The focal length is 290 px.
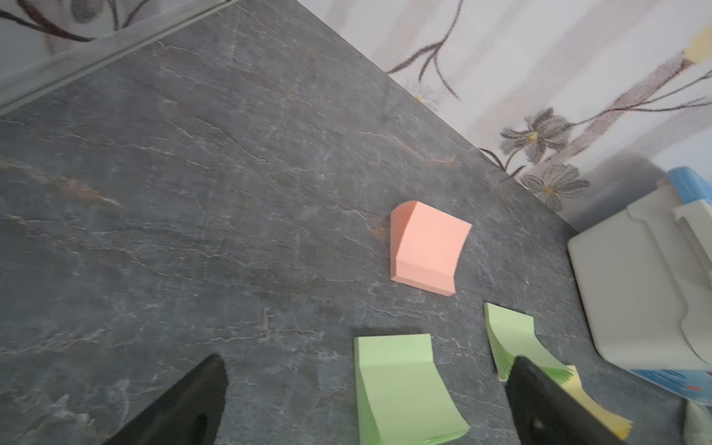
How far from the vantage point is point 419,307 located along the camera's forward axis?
0.964 feet

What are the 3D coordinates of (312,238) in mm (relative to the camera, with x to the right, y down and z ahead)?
(-39, 13, 269)

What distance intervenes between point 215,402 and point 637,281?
510mm

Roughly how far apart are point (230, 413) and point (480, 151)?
0.500m

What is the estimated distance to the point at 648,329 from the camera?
0.355 metres

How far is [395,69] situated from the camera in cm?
46.5

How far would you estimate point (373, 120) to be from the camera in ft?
1.287

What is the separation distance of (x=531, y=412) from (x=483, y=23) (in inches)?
18.41

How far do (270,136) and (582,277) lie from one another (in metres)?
0.496

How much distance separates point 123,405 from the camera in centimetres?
16.9

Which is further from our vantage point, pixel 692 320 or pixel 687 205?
pixel 687 205

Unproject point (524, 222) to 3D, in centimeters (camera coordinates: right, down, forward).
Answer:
(27.5, -0.1, 46.8)

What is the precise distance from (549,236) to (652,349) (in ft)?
0.618

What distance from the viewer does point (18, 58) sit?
0.742ft

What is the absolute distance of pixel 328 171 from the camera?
31.2cm

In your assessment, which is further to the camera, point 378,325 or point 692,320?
point 692,320

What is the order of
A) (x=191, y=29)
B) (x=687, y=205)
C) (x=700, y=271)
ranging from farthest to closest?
(x=687, y=205) → (x=700, y=271) → (x=191, y=29)

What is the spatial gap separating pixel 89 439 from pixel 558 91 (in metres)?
0.597

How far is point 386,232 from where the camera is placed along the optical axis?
315 millimetres

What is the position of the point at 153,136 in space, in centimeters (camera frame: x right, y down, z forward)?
(-16.6, -6.7, 23.9)

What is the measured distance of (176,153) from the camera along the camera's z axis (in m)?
0.242

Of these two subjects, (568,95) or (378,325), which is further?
(568,95)

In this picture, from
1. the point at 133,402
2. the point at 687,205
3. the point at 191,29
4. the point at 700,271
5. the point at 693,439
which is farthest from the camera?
the point at 693,439
